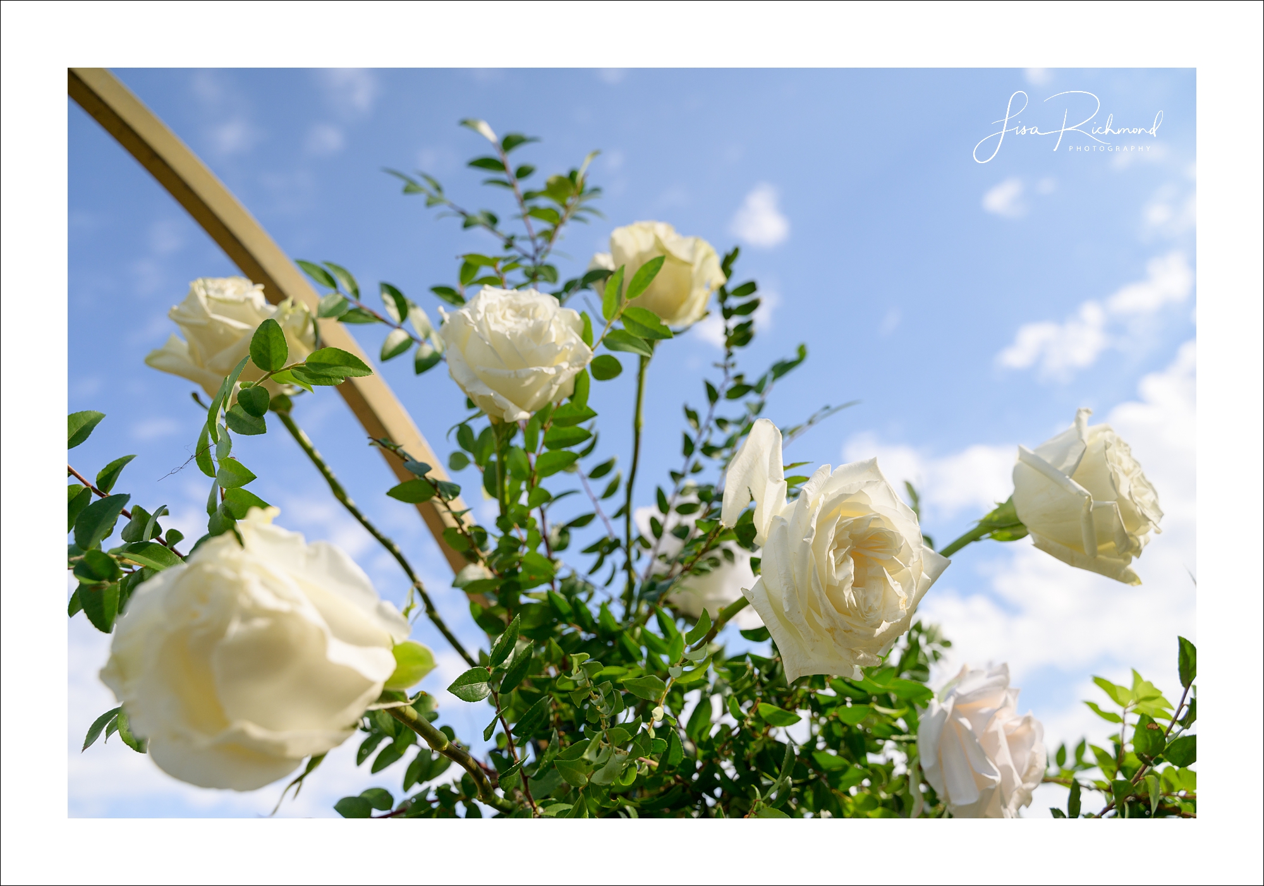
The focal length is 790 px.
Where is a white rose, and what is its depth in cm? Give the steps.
Location: (250, 655)
Endpoints: (129, 718), (374, 591)
Size in pixels = sqrt((374 - 129)**2 + (718 - 591)**2) = 276 px
Actual size ~ 7.3 cm
Depth = focal length * actual size / size in pixels = 790 * 7.3 / 276 = 20.9 cm
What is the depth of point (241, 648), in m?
0.205
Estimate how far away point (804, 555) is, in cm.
30.2
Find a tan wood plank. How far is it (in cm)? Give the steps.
Location: (254, 261)
Endpoints: (91, 68), (466, 561)
Size in pixels = sqrt((466 - 91)**2 + (561 - 68)**2) = 619 px
Actual size ~ 59.4 cm
Depth = focal length * actual size / size in pixels = 790 * 59.4 / 619 = 75.8 cm
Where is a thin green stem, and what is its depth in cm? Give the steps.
Location: (631, 480)
Endpoints: (625, 612), (641, 356)
Size in pixels = sqrt((641 - 625)**2 + (612 - 356)**2) = 256 px
Actual size ~ 16.1 cm
Depth = focal length * actual size / size in pixels = 790 * 16.1 / 256 = 49.7 cm
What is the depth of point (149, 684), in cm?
20.8
